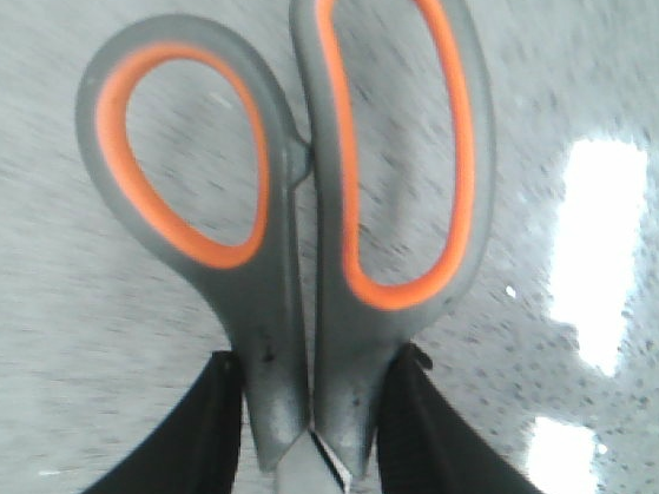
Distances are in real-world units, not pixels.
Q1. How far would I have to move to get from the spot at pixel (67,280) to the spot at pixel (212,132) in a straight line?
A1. 3 inches.

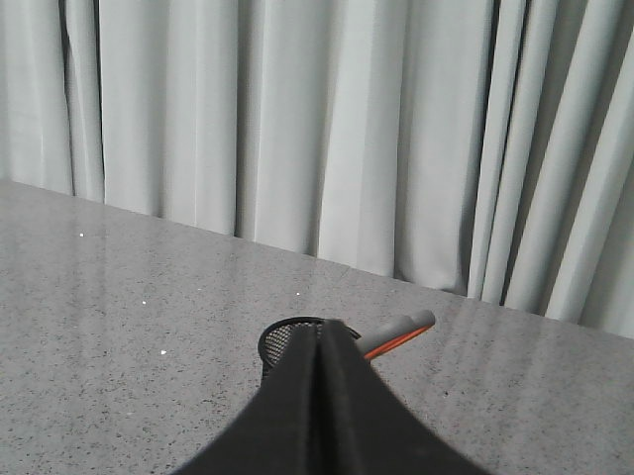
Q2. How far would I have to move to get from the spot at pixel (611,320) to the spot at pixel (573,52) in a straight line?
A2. 15 inches.

